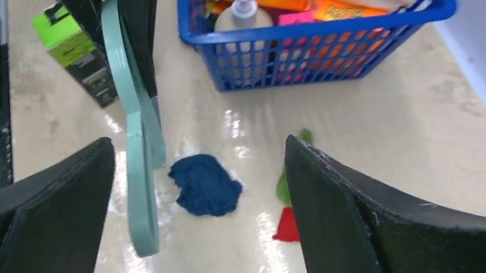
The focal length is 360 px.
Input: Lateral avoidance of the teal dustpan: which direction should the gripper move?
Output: Right.
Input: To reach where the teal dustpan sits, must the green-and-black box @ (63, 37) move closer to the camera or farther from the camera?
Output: Closer.
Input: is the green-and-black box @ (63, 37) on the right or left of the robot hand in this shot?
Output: Left.
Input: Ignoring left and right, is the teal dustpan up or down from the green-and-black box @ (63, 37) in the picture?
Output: Down.
